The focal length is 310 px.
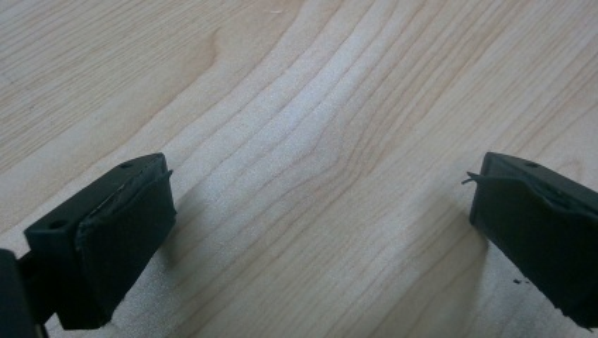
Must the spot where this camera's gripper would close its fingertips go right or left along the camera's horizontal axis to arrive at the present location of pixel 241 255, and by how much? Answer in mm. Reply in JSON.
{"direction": "left", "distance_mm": 28}

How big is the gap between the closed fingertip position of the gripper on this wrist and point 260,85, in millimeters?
46

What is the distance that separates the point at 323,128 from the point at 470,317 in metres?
0.073

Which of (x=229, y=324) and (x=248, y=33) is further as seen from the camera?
(x=248, y=33)

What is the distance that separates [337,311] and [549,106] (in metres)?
0.108

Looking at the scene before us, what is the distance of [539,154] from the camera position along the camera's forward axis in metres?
0.106

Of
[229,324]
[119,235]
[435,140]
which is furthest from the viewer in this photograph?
[435,140]

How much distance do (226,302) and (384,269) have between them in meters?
0.047

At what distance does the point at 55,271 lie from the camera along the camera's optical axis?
0.053 metres

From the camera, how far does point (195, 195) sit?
3.93 inches

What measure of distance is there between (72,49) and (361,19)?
0.393ft

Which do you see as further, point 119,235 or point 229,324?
point 229,324

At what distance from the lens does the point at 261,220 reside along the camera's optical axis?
0.317 ft

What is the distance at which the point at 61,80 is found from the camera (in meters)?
0.117

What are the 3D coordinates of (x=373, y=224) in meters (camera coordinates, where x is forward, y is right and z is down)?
(0.096, 0.024, 0.018)

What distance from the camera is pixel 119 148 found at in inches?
4.17

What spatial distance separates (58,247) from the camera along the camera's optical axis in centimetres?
5.1

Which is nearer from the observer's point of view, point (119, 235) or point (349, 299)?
point (119, 235)

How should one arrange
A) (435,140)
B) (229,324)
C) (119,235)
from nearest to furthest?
1. (119,235)
2. (229,324)
3. (435,140)

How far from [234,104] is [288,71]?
2.5 centimetres

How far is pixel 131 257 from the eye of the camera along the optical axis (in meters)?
0.067

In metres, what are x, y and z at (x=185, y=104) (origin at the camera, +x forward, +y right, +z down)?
(0.113, -0.041, -0.024)

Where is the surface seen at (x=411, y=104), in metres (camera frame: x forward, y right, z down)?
(0.113, 0.042, -0.024)

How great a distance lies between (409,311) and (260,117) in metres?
0.079

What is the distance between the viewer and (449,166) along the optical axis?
0.104m

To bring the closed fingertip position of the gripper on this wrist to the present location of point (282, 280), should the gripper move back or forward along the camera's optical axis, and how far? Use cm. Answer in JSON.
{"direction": "back", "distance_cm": 2.2}

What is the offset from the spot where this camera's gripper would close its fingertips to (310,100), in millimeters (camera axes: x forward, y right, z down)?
(1, -6, -32)
